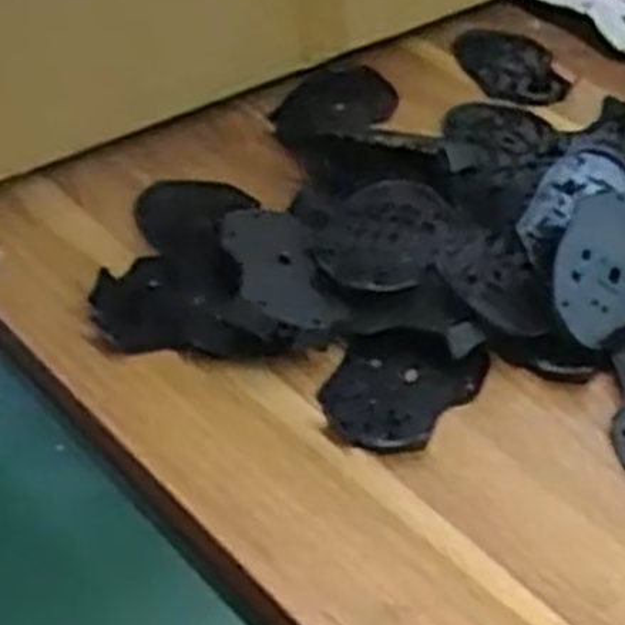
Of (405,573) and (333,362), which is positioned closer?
(405,573)

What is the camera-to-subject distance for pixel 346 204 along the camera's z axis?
703 millimetres

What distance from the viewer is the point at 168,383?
24.41 inches

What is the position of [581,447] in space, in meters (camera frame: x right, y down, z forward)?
(0.142, 0.071, 0.588)

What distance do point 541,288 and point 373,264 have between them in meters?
0.10

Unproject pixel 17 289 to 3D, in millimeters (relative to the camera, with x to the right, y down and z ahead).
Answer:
(-173, -13, 680)

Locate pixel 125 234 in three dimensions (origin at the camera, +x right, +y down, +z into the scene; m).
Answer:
(-0.124, -0.052, 0.769)

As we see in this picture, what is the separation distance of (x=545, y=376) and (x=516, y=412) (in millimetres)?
31

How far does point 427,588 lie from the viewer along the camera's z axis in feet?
1.69

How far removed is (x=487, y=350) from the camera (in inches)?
24.66

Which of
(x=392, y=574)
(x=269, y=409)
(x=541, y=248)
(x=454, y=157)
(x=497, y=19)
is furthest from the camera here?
(x=497, y=19)

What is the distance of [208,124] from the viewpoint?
0.81 m

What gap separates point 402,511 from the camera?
0.55m

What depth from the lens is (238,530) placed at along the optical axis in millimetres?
545

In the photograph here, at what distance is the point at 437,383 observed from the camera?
0.62m

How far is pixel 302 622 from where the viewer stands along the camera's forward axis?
507 mm

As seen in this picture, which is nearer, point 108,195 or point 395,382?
point 395,382

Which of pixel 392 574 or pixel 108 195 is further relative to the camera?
pixel 108 195

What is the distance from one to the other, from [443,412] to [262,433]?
9.6cm

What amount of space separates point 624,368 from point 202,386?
0.23m

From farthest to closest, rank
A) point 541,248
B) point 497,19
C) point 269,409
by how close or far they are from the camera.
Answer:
1. point 497,19
2. point 541,248
3. point 269,409

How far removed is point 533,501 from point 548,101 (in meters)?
0.39

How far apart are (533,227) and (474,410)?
0.13m
